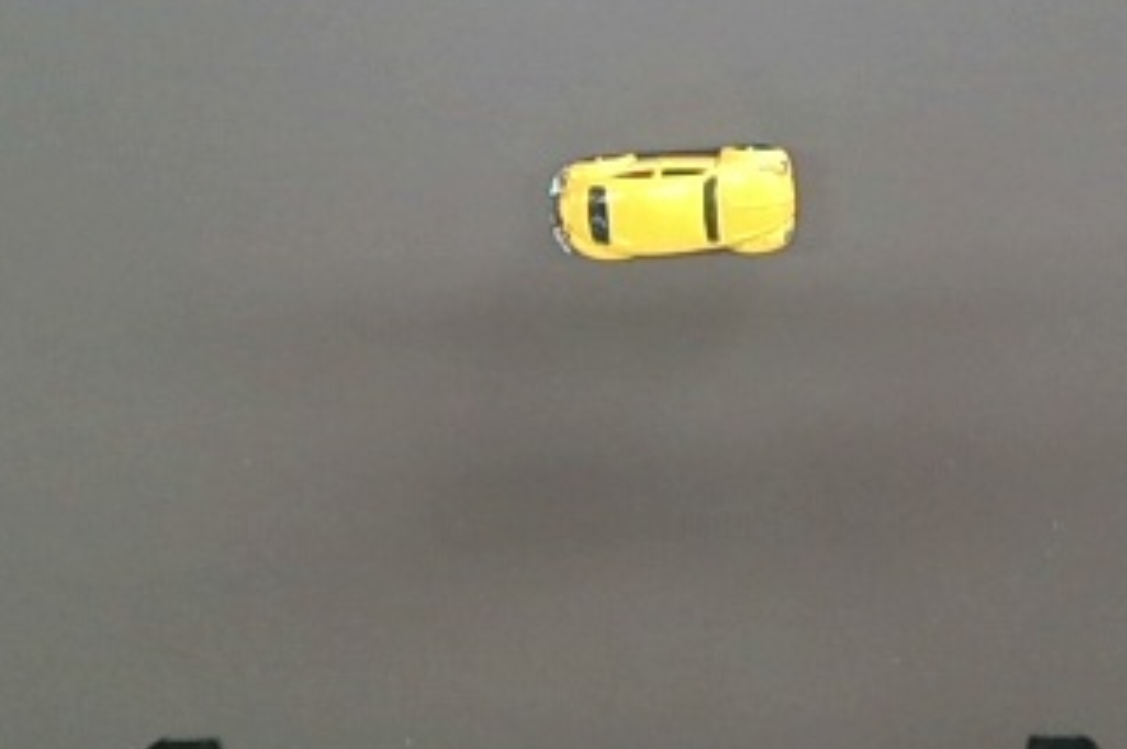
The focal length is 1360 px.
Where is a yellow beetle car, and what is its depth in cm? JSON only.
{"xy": [652, 204], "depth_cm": 59.6}
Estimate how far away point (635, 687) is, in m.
0.682
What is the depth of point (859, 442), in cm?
65.4
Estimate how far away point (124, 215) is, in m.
0.633
